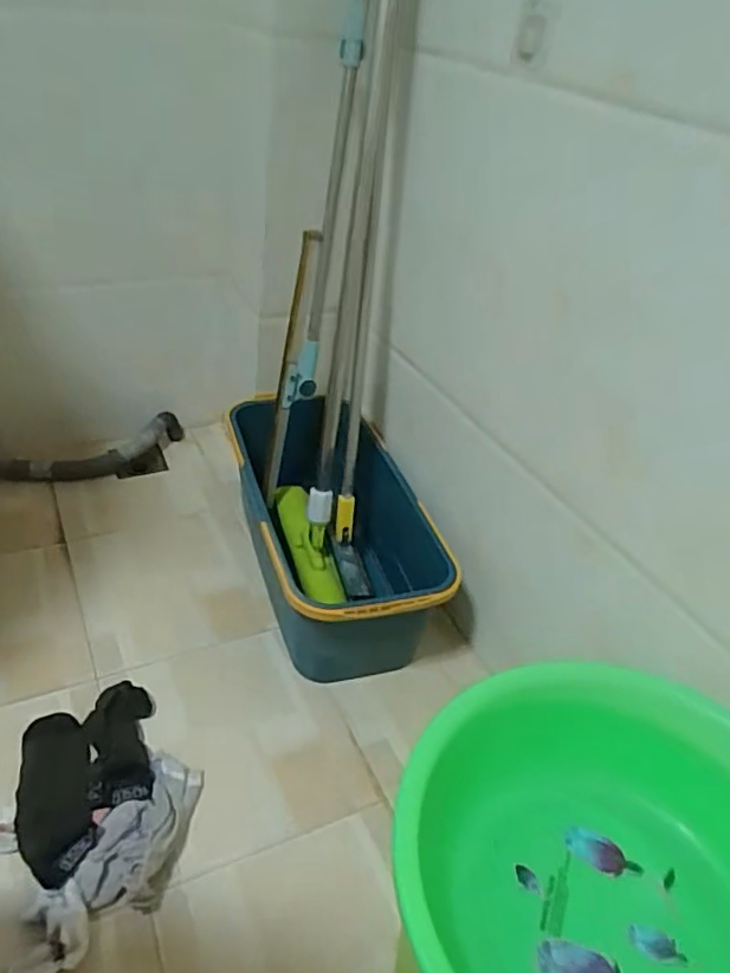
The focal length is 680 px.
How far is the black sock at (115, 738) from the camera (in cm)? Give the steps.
Opposite edges: (116, 683), (127, 802)
Real span: about 14.9 cm
Span in pixels = sqrt((127 - 116)^2 + (802 - 683)^2) = 120 px
Depth = focal length * real span / span in pixels = 680 * 14.9 / 120 = 84.4 cm
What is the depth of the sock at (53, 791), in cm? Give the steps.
Opposite edges: (58, 712), (51, 890)
Real span: about 21.0 cm
Span in pixels = sqrt((58 - 51)^2 + (890 - 712)^2) = 178 px
Depth = focal length * real span / span in pixels = 680 * 21.0 / 178 = 80.2 cm
